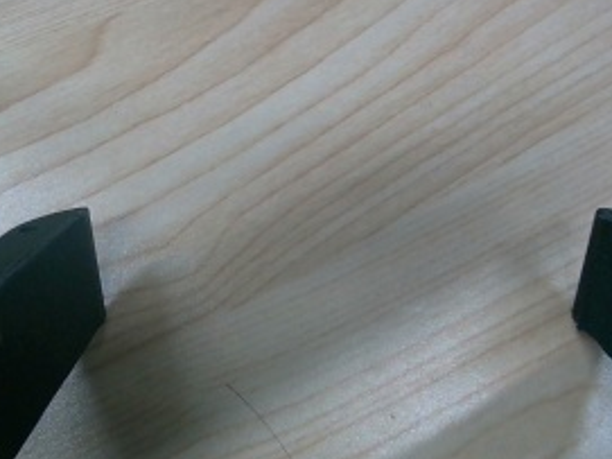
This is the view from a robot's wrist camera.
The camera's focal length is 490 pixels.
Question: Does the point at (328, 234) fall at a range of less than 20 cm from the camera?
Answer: yes

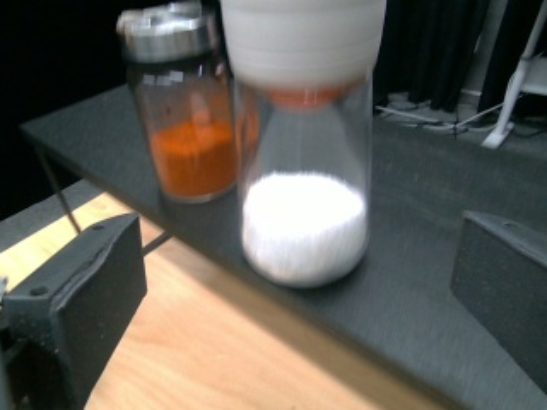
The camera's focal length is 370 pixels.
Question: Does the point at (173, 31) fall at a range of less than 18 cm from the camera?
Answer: no

